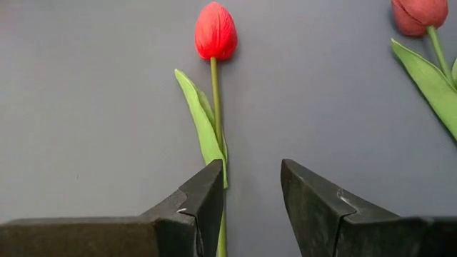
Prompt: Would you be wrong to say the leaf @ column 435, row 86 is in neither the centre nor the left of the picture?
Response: no

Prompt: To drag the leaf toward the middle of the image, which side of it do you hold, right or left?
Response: left

